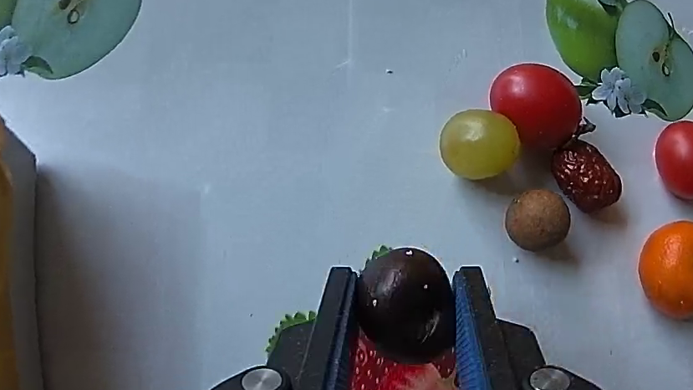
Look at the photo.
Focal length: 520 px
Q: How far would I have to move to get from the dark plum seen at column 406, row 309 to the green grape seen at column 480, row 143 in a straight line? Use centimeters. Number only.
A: 7.1
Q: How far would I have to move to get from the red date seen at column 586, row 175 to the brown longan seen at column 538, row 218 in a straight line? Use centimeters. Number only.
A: 2.9
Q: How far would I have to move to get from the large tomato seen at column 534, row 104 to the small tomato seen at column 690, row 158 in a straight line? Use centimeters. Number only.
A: 7.3
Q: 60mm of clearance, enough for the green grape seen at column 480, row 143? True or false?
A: true
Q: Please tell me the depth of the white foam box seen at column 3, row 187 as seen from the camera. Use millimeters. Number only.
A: 112
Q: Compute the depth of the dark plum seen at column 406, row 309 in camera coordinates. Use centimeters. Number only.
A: 10.6
